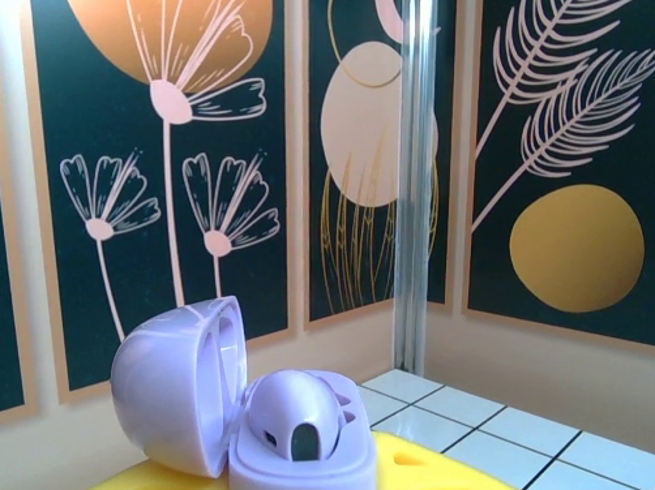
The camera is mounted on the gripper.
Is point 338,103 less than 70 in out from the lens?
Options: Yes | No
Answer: Yes
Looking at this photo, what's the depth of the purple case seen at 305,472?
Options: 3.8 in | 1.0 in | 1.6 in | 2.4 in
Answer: 2.4 in
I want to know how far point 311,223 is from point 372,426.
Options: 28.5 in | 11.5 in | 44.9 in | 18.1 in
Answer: 11.5 in
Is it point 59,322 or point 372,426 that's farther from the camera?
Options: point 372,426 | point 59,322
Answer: point 372,426
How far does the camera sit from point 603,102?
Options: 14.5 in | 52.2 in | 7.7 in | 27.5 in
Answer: 27.5 in
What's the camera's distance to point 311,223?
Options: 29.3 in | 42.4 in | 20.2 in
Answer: 29.3 in
